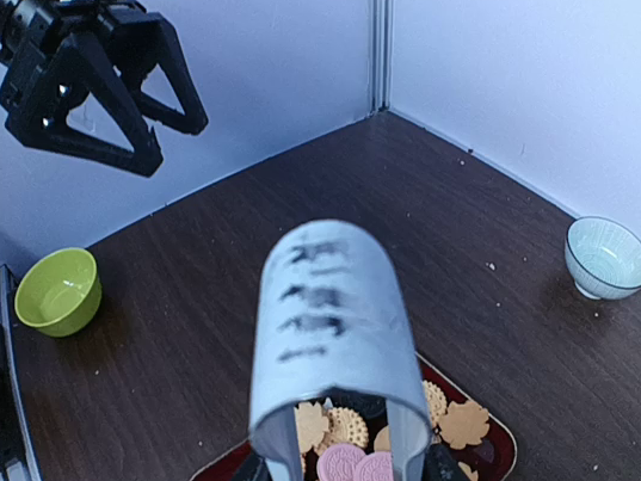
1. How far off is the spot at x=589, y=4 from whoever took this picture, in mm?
359 mm
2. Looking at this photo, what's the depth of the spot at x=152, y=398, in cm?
34.6 cm
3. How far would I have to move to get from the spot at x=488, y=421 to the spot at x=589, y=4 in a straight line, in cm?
48.4 cm
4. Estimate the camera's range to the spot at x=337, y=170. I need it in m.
0.589 m
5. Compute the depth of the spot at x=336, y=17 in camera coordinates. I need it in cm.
60.4 cm
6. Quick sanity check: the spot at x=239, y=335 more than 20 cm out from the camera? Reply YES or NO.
YES
